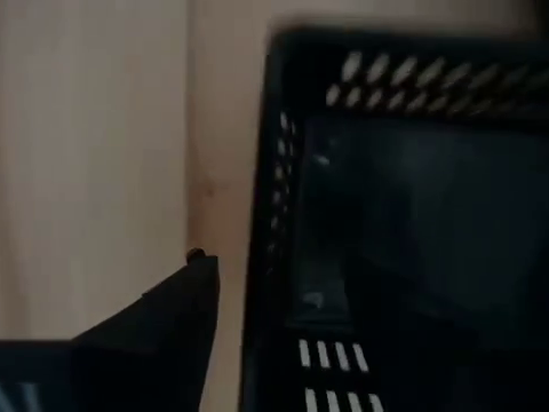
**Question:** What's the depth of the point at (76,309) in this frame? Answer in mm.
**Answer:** The depth is 153mm.

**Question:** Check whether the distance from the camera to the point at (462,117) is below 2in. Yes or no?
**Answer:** No.

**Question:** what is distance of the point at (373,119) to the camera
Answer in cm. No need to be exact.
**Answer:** About 14cm from the camera.

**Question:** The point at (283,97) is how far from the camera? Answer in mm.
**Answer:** 96mm, roughly.

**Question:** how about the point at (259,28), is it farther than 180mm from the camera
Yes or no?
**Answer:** No.

